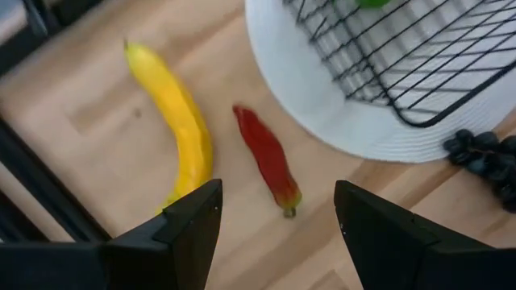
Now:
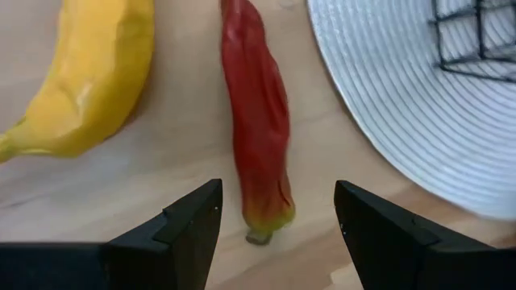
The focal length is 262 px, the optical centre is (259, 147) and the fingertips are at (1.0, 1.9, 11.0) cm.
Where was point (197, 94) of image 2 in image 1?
[237, 153]
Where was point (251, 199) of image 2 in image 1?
[277, 194]
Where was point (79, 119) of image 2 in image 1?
[193, 182]
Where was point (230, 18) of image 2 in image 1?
[240, 118]
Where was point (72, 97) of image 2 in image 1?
[188, 174]
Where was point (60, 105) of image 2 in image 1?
[185, 179]
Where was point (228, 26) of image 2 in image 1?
[241, 123]
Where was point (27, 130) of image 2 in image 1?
[176, 192]
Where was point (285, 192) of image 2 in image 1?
[292, 186]
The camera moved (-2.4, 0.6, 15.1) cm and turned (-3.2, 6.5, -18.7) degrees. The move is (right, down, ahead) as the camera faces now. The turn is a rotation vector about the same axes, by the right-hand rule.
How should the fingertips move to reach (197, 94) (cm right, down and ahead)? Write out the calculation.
In image 1: (237, 153)
Lens distortion: small
Without the rotation = (237, 153) rotated by (3.2, -6.5, 18.7) degrees = (209, 126)
Shift in y = 126 - 94 = 32 px
Pixels from centre = 126 - 147 = -21 px
Depth = (focal length * move down - pixels from centre * move ahead) / shift = (262 * 0.6 - (-21) * 15.1) / 32 = (157.2 - (-317.1)) / 32 = 474.3 / 32 = 14.8 cm
Right of the camera = (x - centre x) * depth / focal length = (197 - 259) * 14.8 / 262 = -3.5 cm
Down from the camera = (y - centre y) * depth / focal length = (94 - 147) * 14.8 / 262 = -3.0 cm
Offset = (right, down, depth) - fingertips = (-3.5, -3.0, 14.8) - (1.0, 1.9, 11.0) = (-4.5, -4.9, 3.8) cm
Between the fingers? no
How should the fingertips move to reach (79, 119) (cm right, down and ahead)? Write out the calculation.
In image 1: (193, 182)
Lens distortion: small
Without the rotation = (193, 182) rotated by (3.2, -6.5, 18.7) degrees = (155, 140)
Shift in x = 155 - 79 = 76 px
Pixels from centre = 155 - 259 = -104 px
Depth = (focal length * move right - pixels from centre * move ahead) / shift = (262 * (-2.4) - (-104) * 15.1) / 76 = (-628.8 - (-1570.4)) / 76 = 941.6 / 76 = 12.4 cm
Right of the camera = (x - centre x) * depth / focal length = (79 - 259) * 12.4 / 262 = -8.5 cm
Down from the camera = (y - centre y) * depth / focal length = (119 - 147) * 12.4 / 262 = -1.3 cm
Offset = (right, down, depth) - fingertips = (-8.5, -1.3, 12.4) - (1.0, 1.9, 11.0) = (-9.5, -3.2, 1.4) cm
Between the fingers? no
